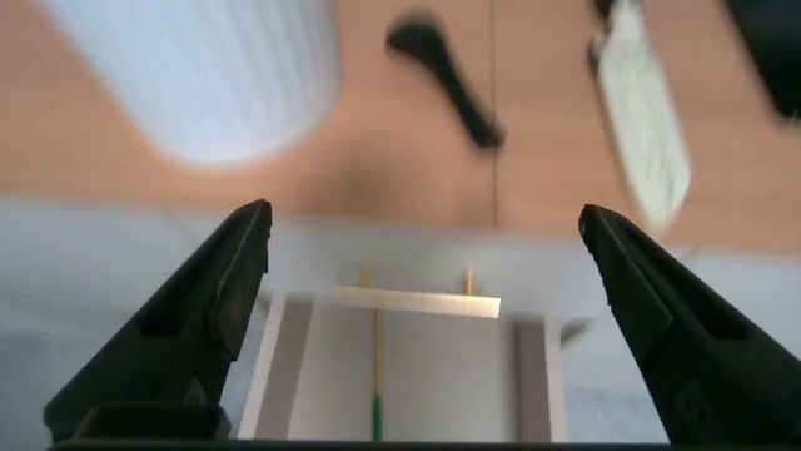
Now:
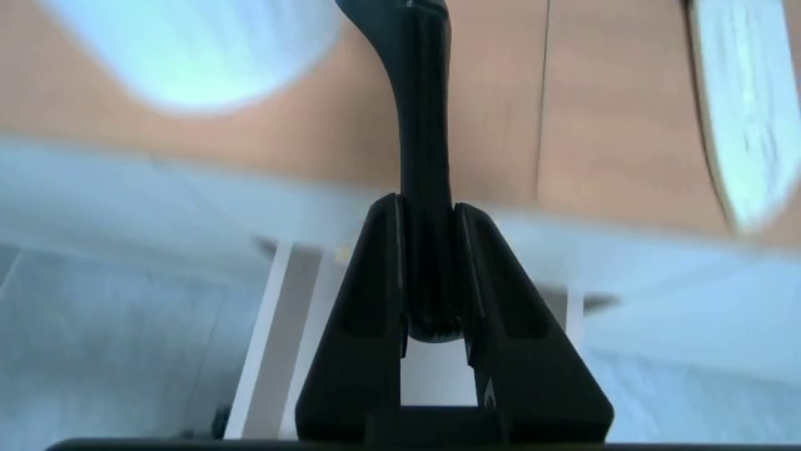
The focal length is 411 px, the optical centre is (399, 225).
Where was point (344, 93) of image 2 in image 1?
[335, 151]
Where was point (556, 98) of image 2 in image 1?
[503, 144]
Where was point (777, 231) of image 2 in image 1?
[683, 232]
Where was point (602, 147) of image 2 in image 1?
[543, 179]
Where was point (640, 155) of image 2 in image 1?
[573, 183]
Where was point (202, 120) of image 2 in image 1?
[218, 179]
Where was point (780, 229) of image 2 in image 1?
[685, 231]
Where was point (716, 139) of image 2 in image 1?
[627, 166]
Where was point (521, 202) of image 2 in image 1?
[484, 225]
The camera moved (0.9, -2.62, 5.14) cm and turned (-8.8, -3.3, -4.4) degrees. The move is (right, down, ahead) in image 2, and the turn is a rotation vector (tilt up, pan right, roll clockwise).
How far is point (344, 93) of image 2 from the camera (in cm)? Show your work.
Same point in image 1: (335, 151)
Lens distortion: small
With the camera's turn undone = (335, 151) rotated by (8.8, 3.3, 4.4) degrees = (365, 80)
Shift in x = 365 − 344 = 21 px
Pixels from centre = 365 − 399 = -34 px
Depth = (focal length × move right − pixels from centre × move ahead) ÷ shift = (411 × 0.9 − (-34) × 5.14) ÷ 21 = (369.9 − (-174.76)) ÷ 21 = 544.66 ÷ 21 = 25.9 cm
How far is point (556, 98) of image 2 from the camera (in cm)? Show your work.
Same point in image 1: (503, 144)
Lens distortion: small
With the camera's turn undone = (503, 144) rotated by (8.8, 3.3, 4.4) degrees = (542, 84)
Shift in x = 542 − 556 = -14 px
Pixels from centre = 542 − 399 = 143 px
Depth = (focal length × move right − pixels from centre × move ahead) ÷ shift = (411 × 0.9 − 143 × 5.14) ÷ (-14) = (369.9 − 735.02) ÷ (-14) = -365.12 ÷ (-14) = 26.1 cm
